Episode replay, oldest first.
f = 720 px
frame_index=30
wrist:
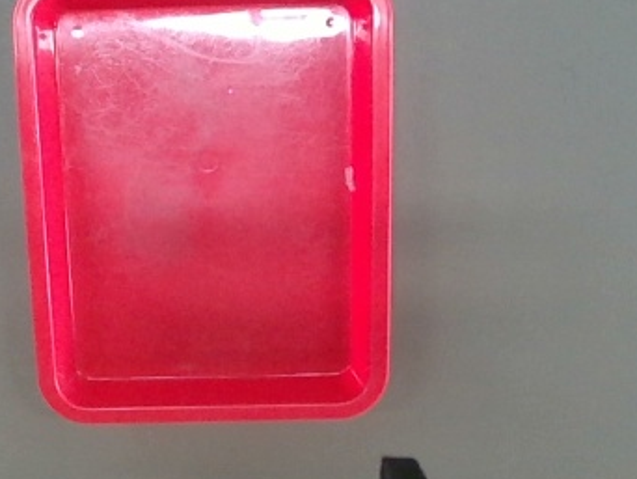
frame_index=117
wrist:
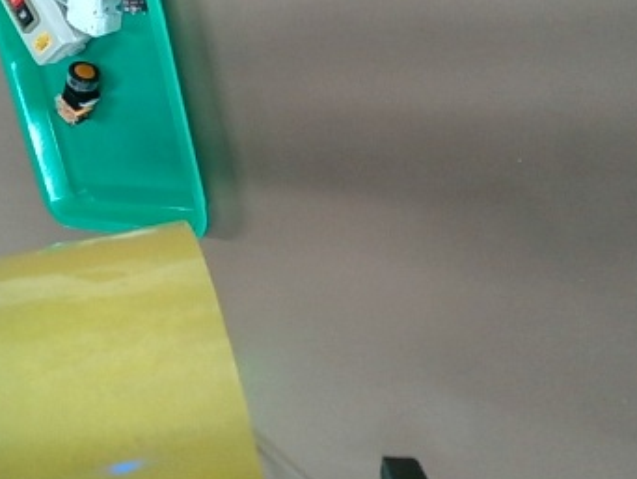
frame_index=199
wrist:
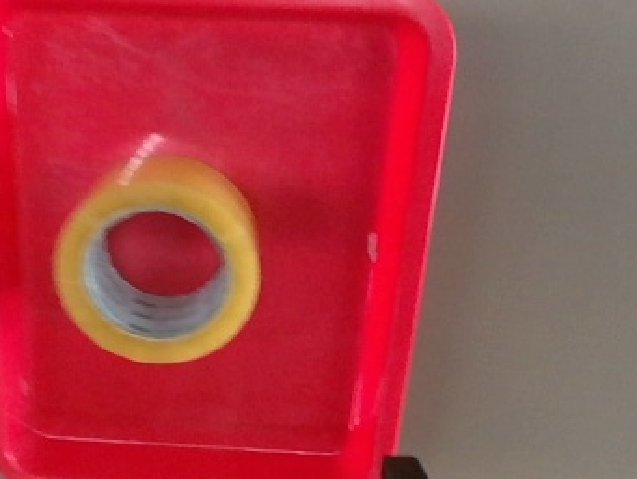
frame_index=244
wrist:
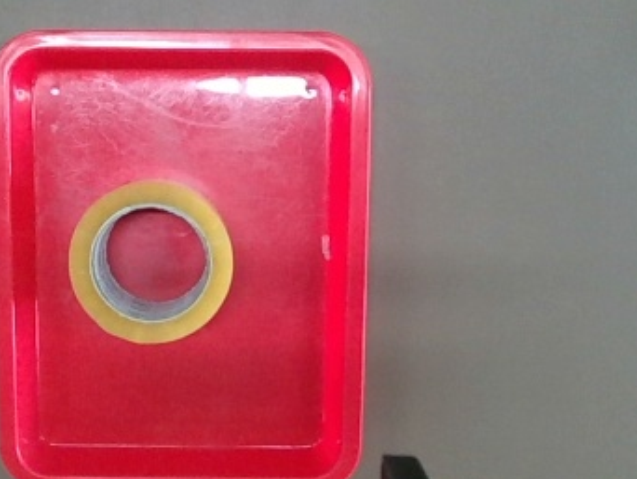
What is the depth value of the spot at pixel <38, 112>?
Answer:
50.6 cm
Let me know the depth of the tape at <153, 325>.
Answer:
48.7 cm
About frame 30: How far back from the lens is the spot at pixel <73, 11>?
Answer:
50.4 cm
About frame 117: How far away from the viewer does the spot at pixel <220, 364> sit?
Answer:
12.5 cm
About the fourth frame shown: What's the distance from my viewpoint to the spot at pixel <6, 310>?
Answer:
49.7 cm
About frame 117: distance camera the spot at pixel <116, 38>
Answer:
71.8 cm
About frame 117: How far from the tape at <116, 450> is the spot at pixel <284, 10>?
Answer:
55.2 cm
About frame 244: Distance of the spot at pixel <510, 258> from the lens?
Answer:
56.7 cm
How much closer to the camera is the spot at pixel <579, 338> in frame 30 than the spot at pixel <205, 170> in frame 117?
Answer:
14.4 cm
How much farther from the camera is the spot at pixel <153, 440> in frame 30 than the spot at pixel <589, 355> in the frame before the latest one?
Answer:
8.7 cm
